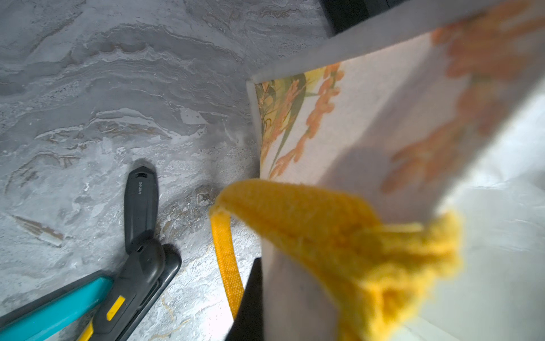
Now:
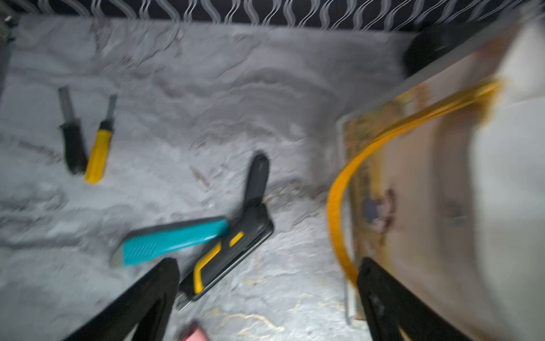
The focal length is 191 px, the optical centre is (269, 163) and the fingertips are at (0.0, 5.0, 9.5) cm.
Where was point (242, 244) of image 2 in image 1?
[129, 308]
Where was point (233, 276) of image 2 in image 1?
[136, 339]
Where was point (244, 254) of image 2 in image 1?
[142, 310]
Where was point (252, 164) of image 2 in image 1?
[127, 187]
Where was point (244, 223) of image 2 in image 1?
[123, 282]
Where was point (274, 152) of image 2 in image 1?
[162, 157]
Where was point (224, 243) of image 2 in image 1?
[97, 321]
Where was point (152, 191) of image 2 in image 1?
out of view
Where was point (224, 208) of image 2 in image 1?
[100, 258]
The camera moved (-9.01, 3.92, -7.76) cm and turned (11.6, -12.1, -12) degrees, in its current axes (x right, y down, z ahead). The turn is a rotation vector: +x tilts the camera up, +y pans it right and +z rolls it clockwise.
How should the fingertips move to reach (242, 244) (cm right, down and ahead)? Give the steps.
In image 1: (129, 308)
Lens distortion: small
Corrected for the turn = (129, 308) rotated by (-11.6, 12.1, 12) degrees = (137, 320)
Shift in x = 137 - 242 = -105 px
Pixels from centre = 137 - 269 = -132 px
Depth = (focal length · move right - pixels from centre · move ahead) / shift = (191 · (-9.01) - (-132) · (-7.76)) / (-105) = (-1720.91 - 1024.32) / (-105) = -2745.23 / (-105) = 26.1 cm
Right of the camera ≈ -3.6 cm
Down from the camera ≈ 10.4 cm
From the fingertips = (right, down, depth) - fingertips = (-3.6, 10.4, 26.1) - (0.0, 5.0, 9.5) = (-3.6, 5.4, 16.6) cm
Would the fingertips close on that exact spot? no
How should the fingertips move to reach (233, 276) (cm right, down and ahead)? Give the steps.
In image 1: (136, 339)
Lens distortion: small
Corrected for the turn = (136, 339) rotated by (-11.6, 12.1, 12) degrees = (131, 358)
Shift in x = 131 - 233 = -102 px
Pixels from centre = 131 - 269 = -138 px
Depth = (focal length · move right - pixels from centre · move ahead) / shift = (191 · (-9.01) - (-138) · (-7.76)) / (-102) = (-1720.91 - 1070.88) / (-102) = -2791.79 / (-102) = 27.4 cm
Right of the camera ≈ -5.2 cm
Down from the camera ≈ 15.3 cm
From the fingertips = (right, down, depth) - fingertips = (-5.2, 15.3, 27.4) - (0.0, 5.0, 9.5) = (-5.2, 10.3, 17.9) cm
Would the fingertips close on that exact spot? no
